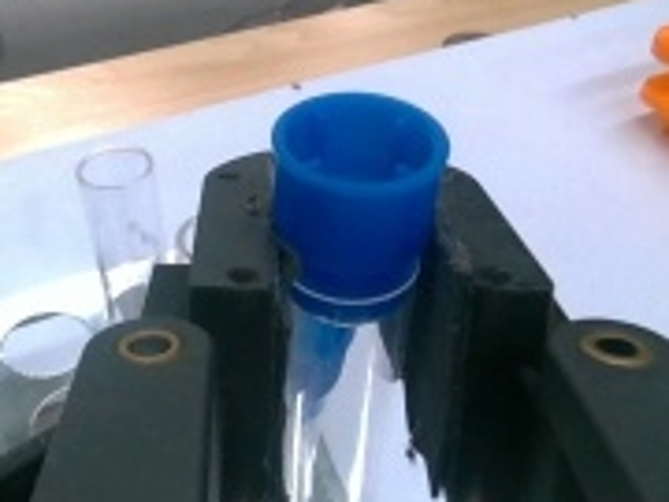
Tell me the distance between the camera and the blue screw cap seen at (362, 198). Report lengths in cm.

approx. 8.6 centimetres

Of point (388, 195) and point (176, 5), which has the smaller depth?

point (388, 195)

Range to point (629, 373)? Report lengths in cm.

approx. 7.3 centimetres

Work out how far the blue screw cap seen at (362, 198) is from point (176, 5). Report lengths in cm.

approx. 208.6 centimetres

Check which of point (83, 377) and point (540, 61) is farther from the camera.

point (540, 61)

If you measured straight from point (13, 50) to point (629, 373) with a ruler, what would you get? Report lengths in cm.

approx. 191.6 centimetres

